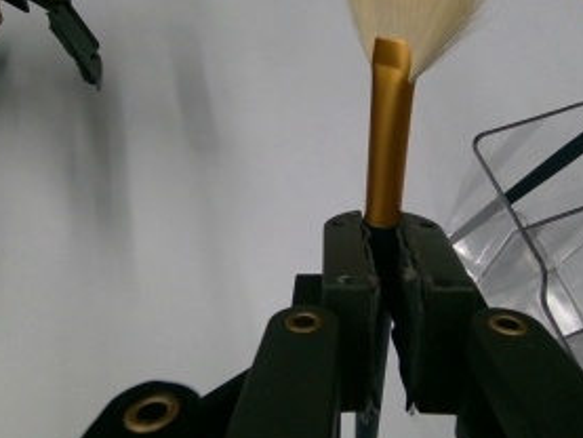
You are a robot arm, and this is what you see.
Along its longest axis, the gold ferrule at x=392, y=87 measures 0.04 metres.
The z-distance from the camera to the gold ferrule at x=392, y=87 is 0.08 metres.
